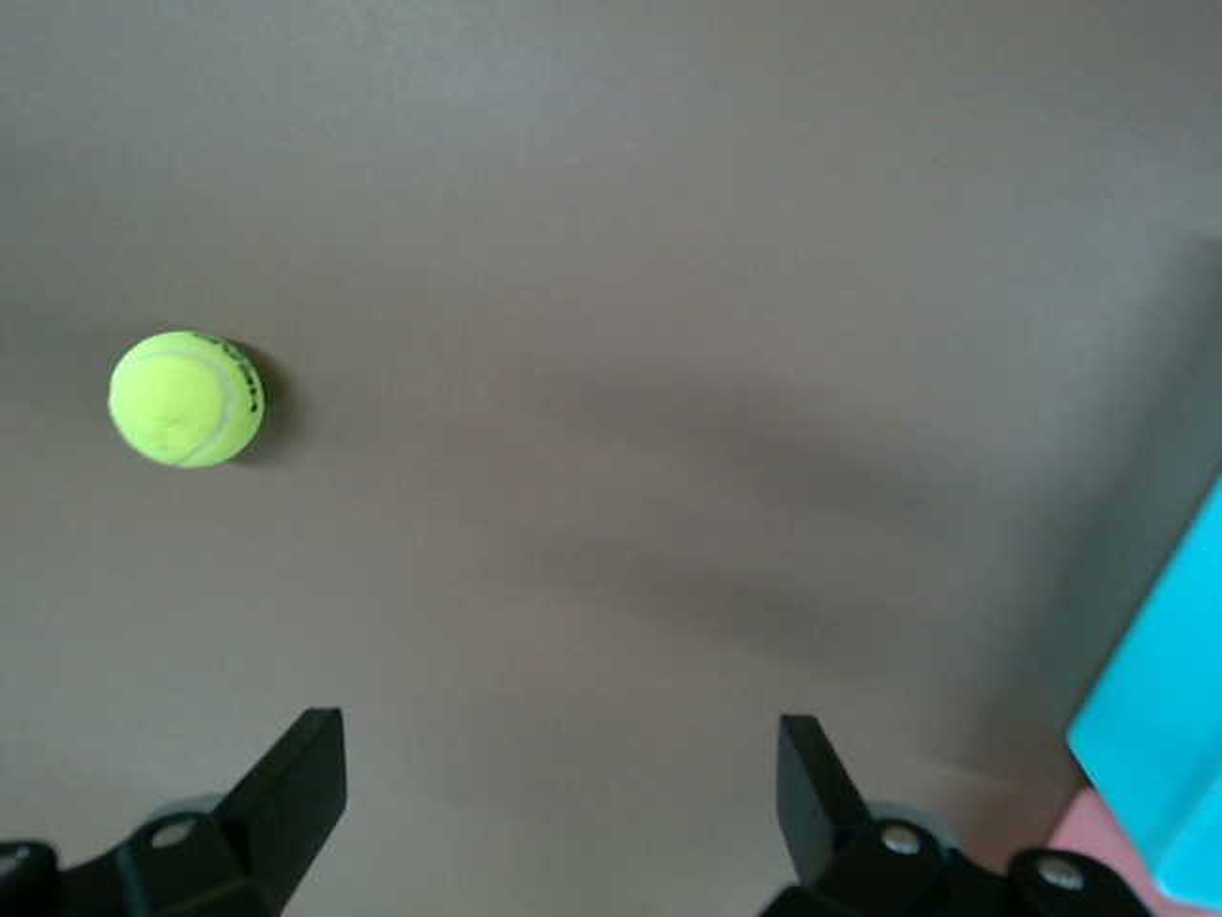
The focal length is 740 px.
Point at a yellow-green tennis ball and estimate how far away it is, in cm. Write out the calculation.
Position in the image: (184, 386)
Opposite edges: (186, 331), (186, 467)
Apparent size = 467 - 331 = 136 px
Actual size: about 6.8 cm
Distance = focal length * actual size / apparent size = 740 * 6.8 / 136 = 37.0 cm
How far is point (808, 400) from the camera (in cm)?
40.2
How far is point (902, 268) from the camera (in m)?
0.380
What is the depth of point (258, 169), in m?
0.366
